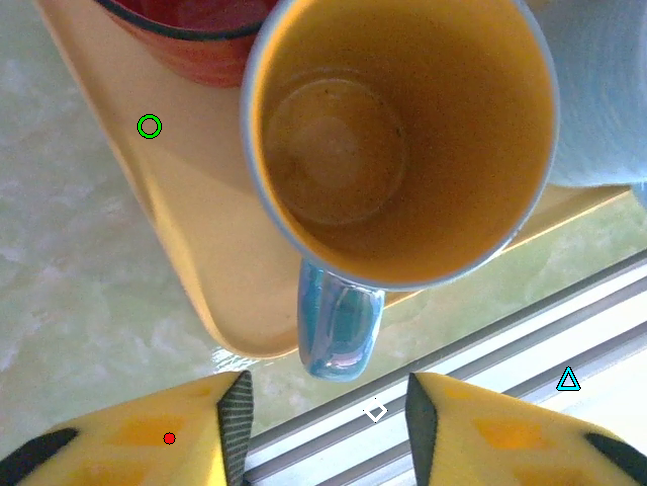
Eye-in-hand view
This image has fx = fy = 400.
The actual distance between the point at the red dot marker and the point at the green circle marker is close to 6.7 inches.
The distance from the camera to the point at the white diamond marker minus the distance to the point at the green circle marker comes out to 1.8 inches.
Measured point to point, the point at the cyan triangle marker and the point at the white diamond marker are 5.1 inches apart.
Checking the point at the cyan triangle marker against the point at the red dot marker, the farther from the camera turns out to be the point at the cyan triangle marker.
